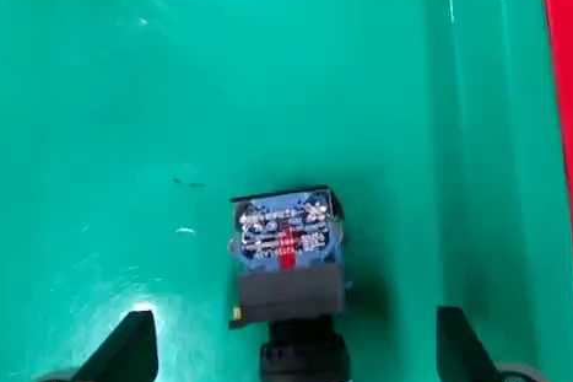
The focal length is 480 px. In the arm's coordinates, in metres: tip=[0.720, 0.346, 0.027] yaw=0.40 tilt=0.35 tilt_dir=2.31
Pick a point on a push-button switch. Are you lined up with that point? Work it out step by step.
Push-button switch: at (292, 279)
Spot straight below the gripper: (300, 312)
Offset right in the image ≈ -0.001 m
Offset up in the image ≈ 0.011 m
Image right, in the arm's axes = (cos(yaw), sin(yaw)) = (cos(0.40), sin(0.40)) = (0.921, 0.389)
Image up, in the arm's axes = (-sin(yaw), cos(yaw)) = (-0.389, 0.921)
Move = offset right * image right + offset up * image up = -0.001 * (0.921, 0.389) + 0.011 * (-0.389, 0.921) = (-0.005, 0.010) m
Goal = tip + move = (0.720, 0.346) + (-0.005, 0.010) = (0.715, 0.356) m
Distance to move = sqrt((-0.005)^2 + 0.010^2) = 0.011 m
Lined up (within 0.02 m)? 0.011 < 0.02, so yes
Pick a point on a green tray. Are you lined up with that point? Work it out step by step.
Green tray: at (177, 133)
Spot straight below the gripper: (300, 312)
Offset right in the image ≈ -0.054 m
Offset up in the image ≈ 0.066 m
Image right, in the arm's axes = (cos(yaw), sin(yaw)) = (cos(0.40), sin(0.40)) = (0.921, 0.389)
Image up, in the arm's axes = (-sin(yaw), cos(yaw)) = (-0.389, 0.921)
Move = offset right * image right + offset up * image up = -0.054 * (0.921, 0.389) + 0.066 * (-0.389, 0.921) = (-0.075, 0.040) m
Goal = tip + move = (0.720, 0.346) + (-0.075, 0.040) = (0.645, 0.386) m
Distance to move = sqrt((-0.075)^2 + 0.040^2) = 0.085 m
Lined up (within 0.02 m)? 0.085 >= 0.02, so no
